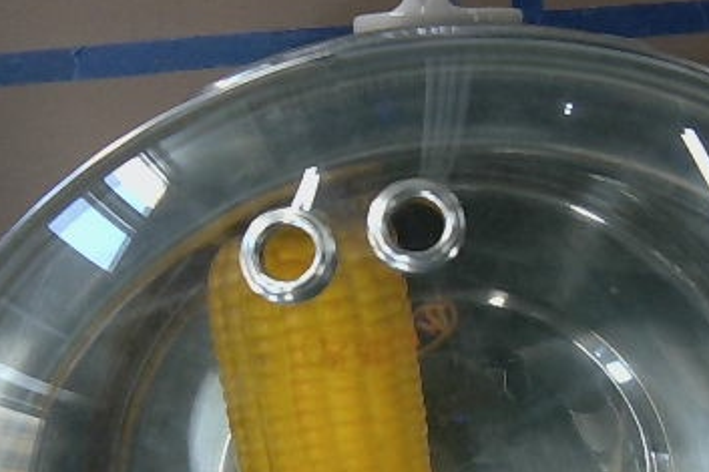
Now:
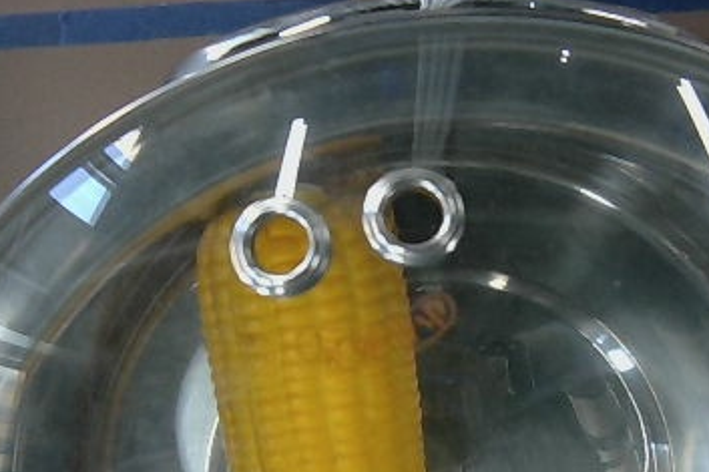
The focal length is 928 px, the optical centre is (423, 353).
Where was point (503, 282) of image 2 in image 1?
[502, 299]
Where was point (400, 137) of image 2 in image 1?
[405, 163]
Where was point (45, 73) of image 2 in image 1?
[59, 107]
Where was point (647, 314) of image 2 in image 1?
[648, 329]
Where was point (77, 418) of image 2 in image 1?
[100, 442]
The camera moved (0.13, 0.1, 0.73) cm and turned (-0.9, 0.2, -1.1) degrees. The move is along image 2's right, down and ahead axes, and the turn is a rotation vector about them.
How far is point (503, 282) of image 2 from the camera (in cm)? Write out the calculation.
Same point in image 1: (502, 299)
Lens distortion: small
With the camera's turn undone = (502, 299) rotated by (0.9, -0.2, 1.1) degrees = (500, 286)
Disparity in y = 286 - 282 = 4 px, too small to triangulate
Depth ≈ 25.4 cm
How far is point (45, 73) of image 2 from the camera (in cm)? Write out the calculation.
Same point in image 1: (59, 107)
Lens distortion: small
With the camera's turn undone = (59, 107) rotated by (0.9, -0.2, 1.1) degrees = (59, 84)
Disparity in x = 59 - 45 = 14 px
Pixels from centre = 59 - 423 = -364 px
Depth = (focal length * move right - pixels from centre * move ahead) / disparity = (928 * 0.13 - (-364) * 0.73) / 14 = (120.64 - (-265.72)) / 14 = 386.36 / 14 = 27.6 cm
